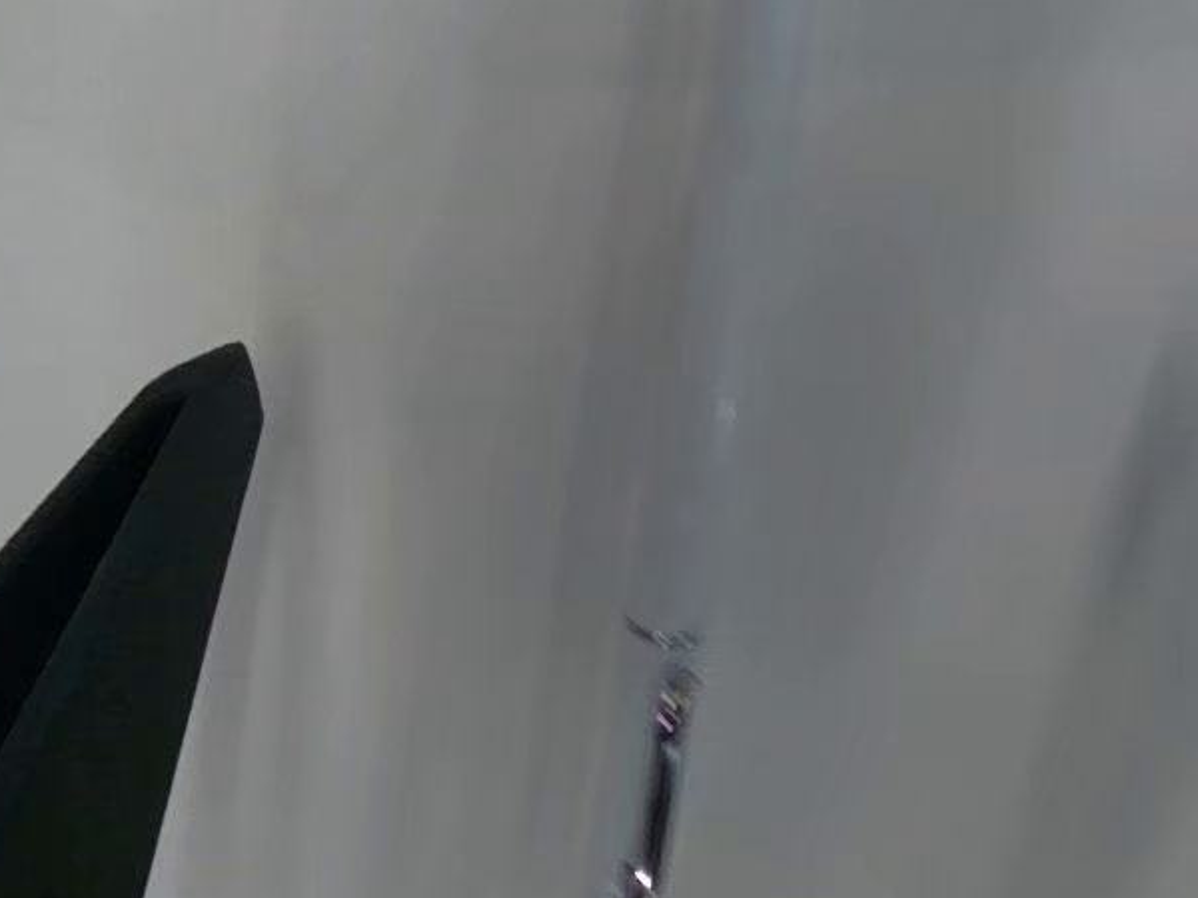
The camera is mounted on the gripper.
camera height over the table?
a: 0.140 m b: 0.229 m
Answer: a
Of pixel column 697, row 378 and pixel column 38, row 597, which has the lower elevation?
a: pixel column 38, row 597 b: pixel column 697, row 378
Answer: b
